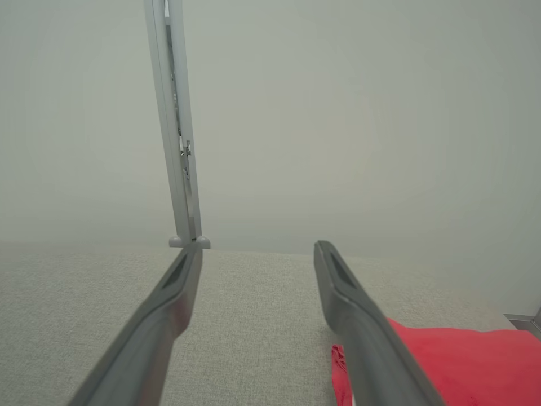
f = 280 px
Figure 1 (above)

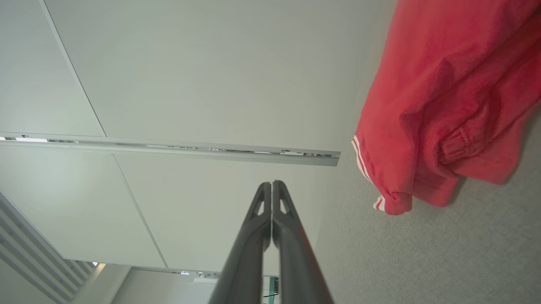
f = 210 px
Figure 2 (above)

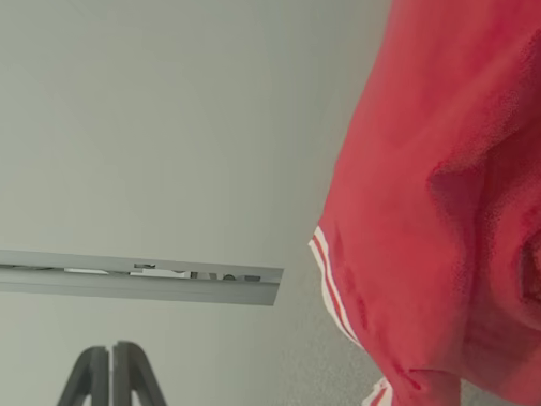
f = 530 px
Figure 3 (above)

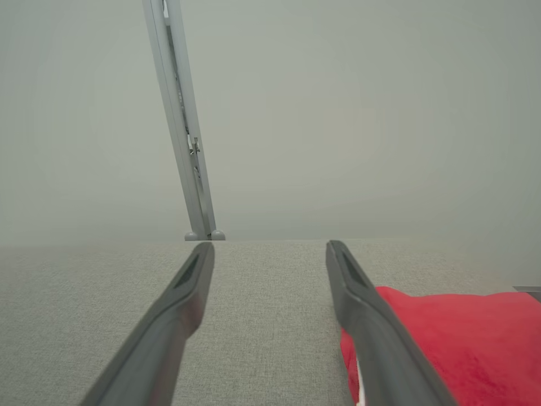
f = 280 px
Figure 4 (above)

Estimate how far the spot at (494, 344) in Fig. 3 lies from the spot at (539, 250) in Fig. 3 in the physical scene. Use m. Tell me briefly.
0.043 m or so.
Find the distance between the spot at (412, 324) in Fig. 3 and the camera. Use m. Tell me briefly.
About 0.220 m from the camera.
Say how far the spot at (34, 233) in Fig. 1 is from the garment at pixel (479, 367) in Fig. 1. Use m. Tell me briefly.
Estimated: 1.056 m.
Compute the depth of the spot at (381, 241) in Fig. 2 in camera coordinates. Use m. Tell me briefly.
0.273 m from the camera.
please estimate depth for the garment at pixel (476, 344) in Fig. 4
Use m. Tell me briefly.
Close to 0.200 m.
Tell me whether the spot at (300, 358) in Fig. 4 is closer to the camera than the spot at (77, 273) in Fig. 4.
yes
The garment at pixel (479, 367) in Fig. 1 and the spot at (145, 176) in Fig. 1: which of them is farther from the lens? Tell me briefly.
Farther: the spot at (145, 176) in Fig. 1
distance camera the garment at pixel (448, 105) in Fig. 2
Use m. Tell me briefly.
Estimated at 0.161 m.
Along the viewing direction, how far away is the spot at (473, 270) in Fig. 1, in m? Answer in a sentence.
Its depth is about 0.725 m.
